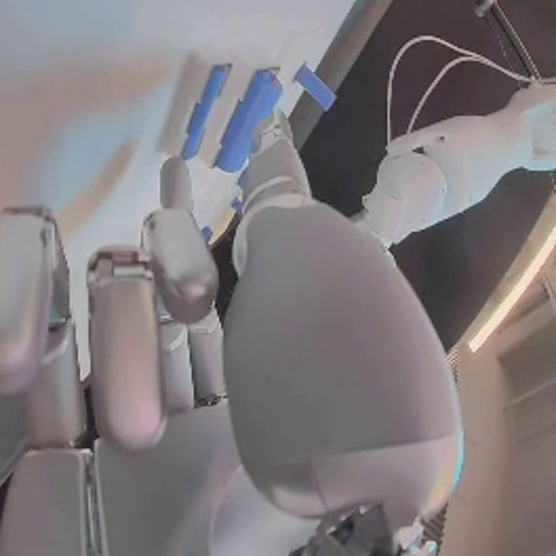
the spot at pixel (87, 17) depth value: 5.5 centimetres
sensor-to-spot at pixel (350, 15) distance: 30.1 centimetres
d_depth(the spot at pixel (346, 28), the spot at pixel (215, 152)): 15.2 centimetres
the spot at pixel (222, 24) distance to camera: 11.2 centimetres
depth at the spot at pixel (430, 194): 35.1 centimetres
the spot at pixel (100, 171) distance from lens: 10.8 centimetres
